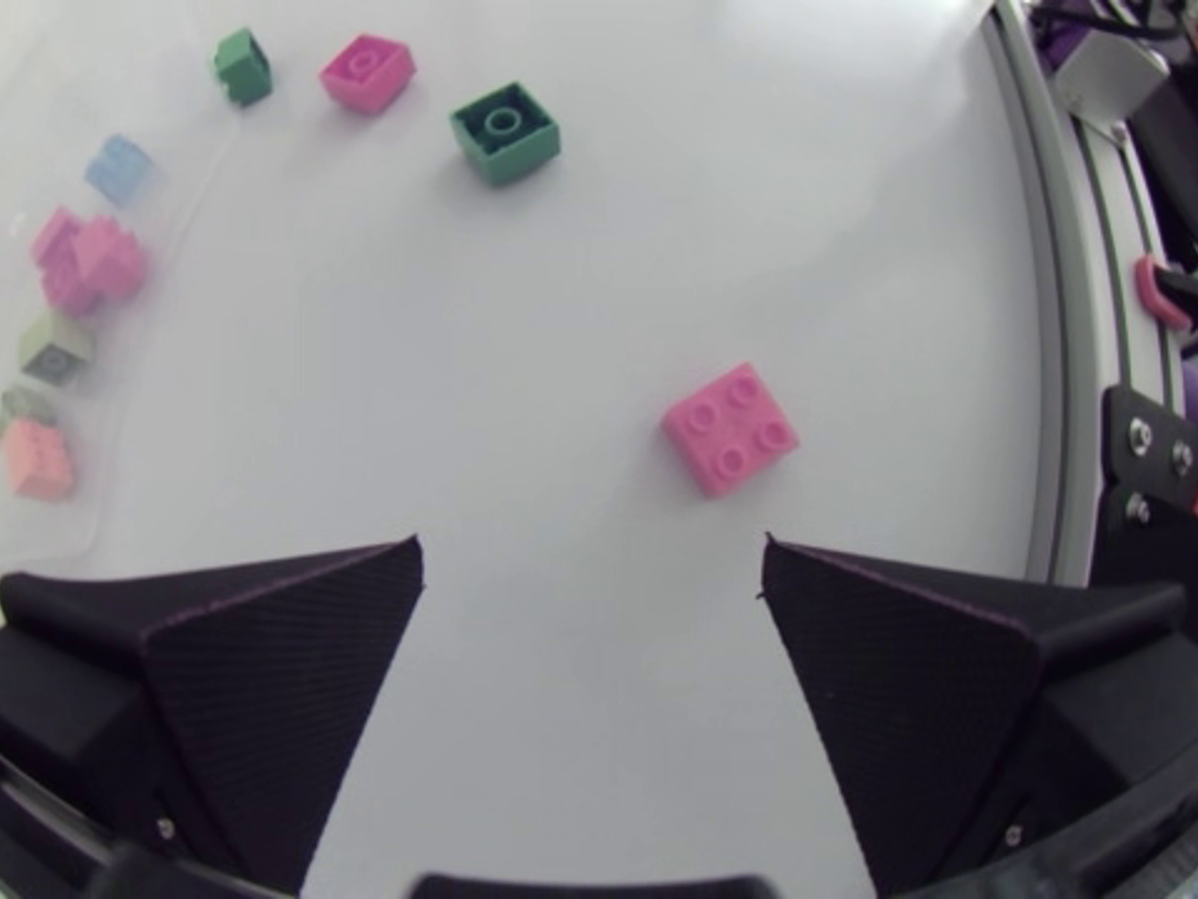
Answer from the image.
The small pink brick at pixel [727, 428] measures 3.3cm across.
